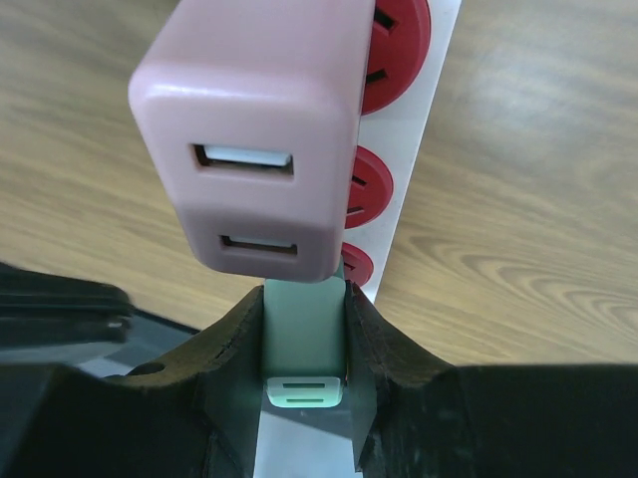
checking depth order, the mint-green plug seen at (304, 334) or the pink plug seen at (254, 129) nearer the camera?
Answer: the pink plug
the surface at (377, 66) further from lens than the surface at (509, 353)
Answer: no
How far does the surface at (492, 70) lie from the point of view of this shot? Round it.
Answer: about 5 in
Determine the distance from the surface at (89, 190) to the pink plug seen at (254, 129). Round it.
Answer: about 9 in
